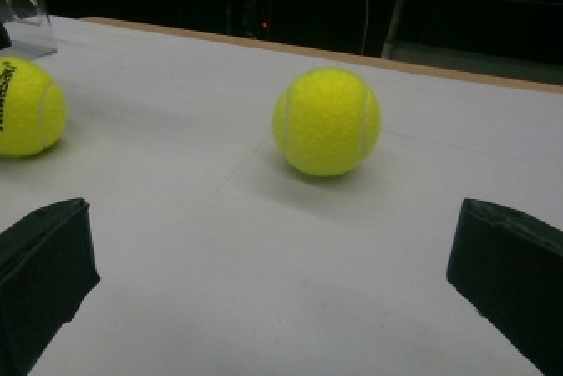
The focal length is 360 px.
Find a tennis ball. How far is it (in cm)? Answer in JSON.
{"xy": [12, 104], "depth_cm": 22.2}
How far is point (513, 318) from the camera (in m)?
0.075
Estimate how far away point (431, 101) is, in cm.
33.7
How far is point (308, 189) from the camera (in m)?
0.230
